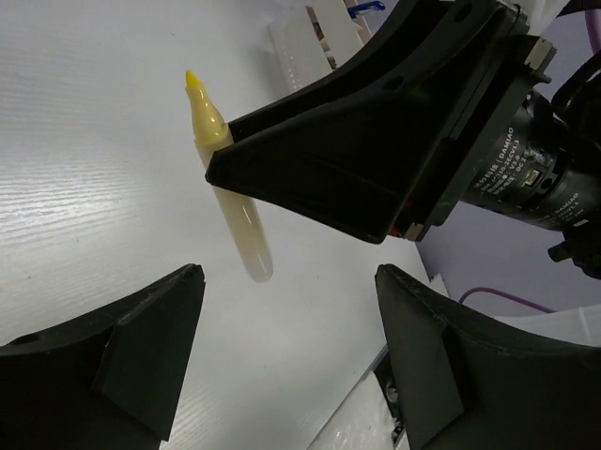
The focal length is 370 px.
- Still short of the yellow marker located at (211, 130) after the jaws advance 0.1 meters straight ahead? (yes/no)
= No
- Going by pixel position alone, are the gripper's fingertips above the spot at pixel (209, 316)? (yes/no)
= Yes
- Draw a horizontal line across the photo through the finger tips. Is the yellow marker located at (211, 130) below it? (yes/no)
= No
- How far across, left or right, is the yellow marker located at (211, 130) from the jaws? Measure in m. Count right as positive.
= -0.031
